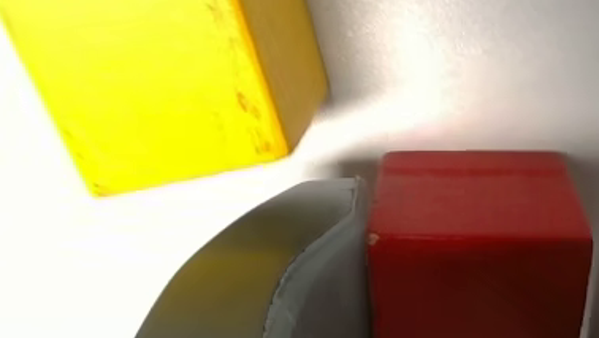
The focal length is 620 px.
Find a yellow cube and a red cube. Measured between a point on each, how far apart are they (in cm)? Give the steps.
Yellow cube: pixel (162, 34), depth ≈ 9.7 cm
Red cube: pixel (479, 234), depth ≈ 10.9 cm
Offset across the image ≈ 6.1 cm
Depth offset = 10.9 - 9.7 = 1.2 cm
Straight-line distance = √(offset across the image² + depth offset²) = √(6.1² + 1.2²) = 6.2 cm
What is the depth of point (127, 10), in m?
0.10
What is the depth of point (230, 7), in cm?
9.4
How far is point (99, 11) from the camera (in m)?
0.10
